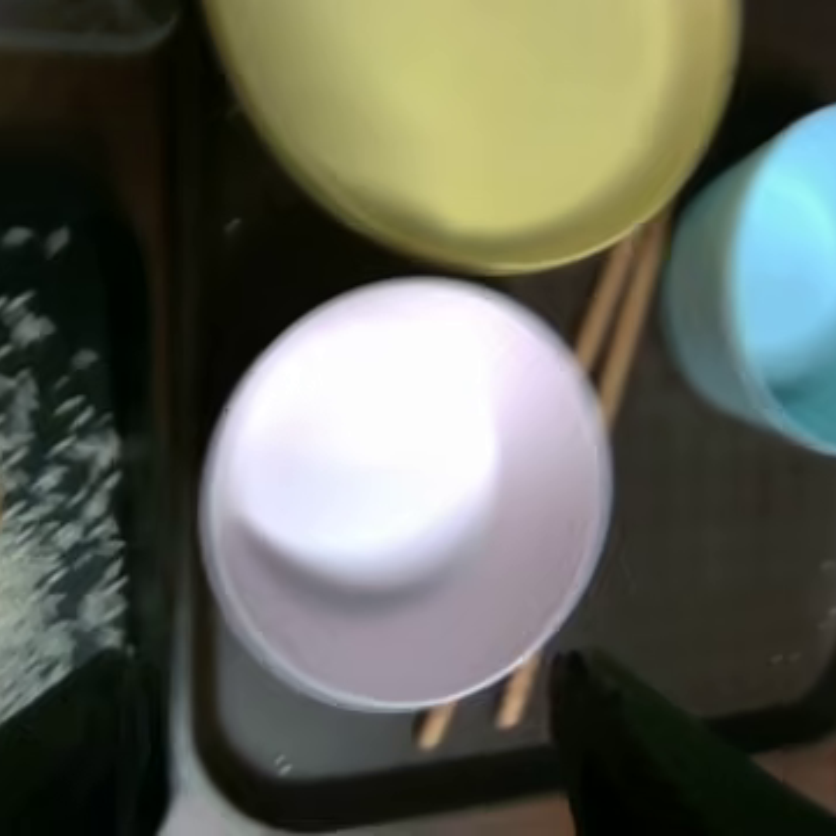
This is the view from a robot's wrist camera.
[request] If you want to line up with the white bowl at (407, 491), is it a left or a right move? Reply in plain English.
[reply] right
[request] How far in front of the end effector tip, along its axis, is the white bowl at (407, 491) in millimeters? Reply in plain English.
[reply] 146 mm from the fingertips.
